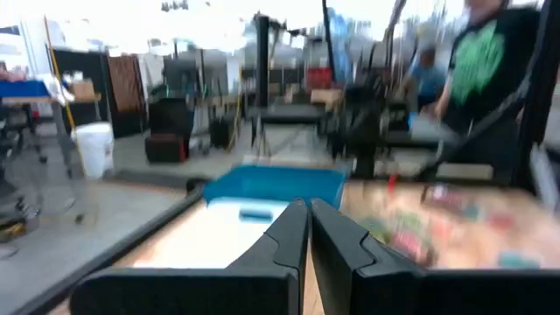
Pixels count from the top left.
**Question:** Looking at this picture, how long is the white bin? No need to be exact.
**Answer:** 0.7 meters.

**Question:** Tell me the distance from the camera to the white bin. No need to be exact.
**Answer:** 3.5 meters.

